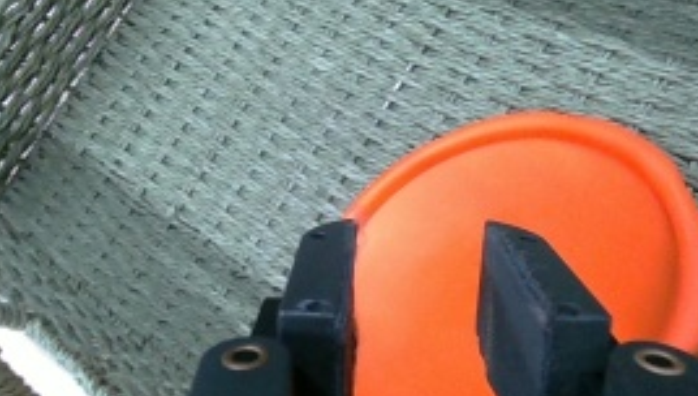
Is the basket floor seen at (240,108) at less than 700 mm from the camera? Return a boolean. True
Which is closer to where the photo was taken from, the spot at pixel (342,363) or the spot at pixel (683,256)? Of the spot at pixel (342,363) and the spot at pixel (683,256), the one in front from the camera's view is the spot at pixel (342,363).
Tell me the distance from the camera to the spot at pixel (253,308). The spot at pixel (253,308) lies at roughly 259 mm from the camera.
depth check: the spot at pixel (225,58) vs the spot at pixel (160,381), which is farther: Seen from the camera, of the spot at pixel (225,58) and the spot at pixel (160,381) the further one is the spot at pixel (225,58).
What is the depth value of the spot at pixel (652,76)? Looking through the camera, the spot at pixel (652,76) is about 228 mm away.
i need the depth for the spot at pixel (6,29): The spot at pixel (6,29) lies at roughly 300 mm from the camera.
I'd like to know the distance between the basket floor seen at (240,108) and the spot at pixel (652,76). The distance from the basket floor seen at (240,108) to the spot at pixel (652,76) is 193 mm.
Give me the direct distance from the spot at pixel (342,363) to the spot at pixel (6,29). distance from the spot at pixel (342,363) to the spot at pixel (6,29) is roughly 307 mm
